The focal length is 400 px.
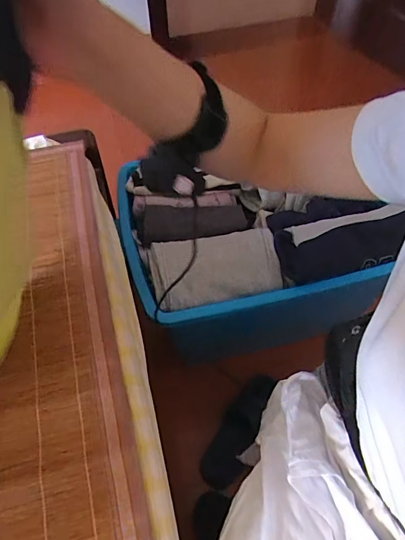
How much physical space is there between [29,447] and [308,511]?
324 millimetres

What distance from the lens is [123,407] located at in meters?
0.481

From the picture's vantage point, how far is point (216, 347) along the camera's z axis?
973 millimetres

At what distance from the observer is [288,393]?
563 millimetres

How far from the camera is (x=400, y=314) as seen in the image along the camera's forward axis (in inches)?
11.75

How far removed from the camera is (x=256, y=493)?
0.492 meters

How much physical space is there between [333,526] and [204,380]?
561 mm

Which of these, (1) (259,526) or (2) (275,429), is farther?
(2) (275,429)

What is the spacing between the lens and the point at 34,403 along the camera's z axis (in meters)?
0.484

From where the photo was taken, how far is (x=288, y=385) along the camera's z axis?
57.5 cm

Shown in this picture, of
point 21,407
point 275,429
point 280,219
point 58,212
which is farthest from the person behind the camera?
point 280,219

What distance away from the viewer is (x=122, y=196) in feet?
2.952

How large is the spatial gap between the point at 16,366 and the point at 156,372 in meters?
0.478

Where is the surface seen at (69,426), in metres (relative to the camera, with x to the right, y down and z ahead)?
(-0.155, 0.183, 0.466)

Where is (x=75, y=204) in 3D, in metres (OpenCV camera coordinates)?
(-0.217, -0.113, 0.685)

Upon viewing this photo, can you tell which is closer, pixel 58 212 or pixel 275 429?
pixel 275 429

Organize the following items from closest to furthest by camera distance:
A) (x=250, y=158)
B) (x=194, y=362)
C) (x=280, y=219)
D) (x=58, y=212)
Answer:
(x=250, y=158), (x=58, y=212), (x=280, y=219), (x=194, y=362)

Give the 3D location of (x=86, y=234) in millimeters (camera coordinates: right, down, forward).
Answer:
(-189, -58, 653)

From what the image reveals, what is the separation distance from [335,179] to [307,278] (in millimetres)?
404

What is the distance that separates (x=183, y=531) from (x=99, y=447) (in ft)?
1.511

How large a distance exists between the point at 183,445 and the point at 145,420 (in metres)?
0.564

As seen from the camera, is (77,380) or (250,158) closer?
(250,158)

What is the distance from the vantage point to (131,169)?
0.936 metres
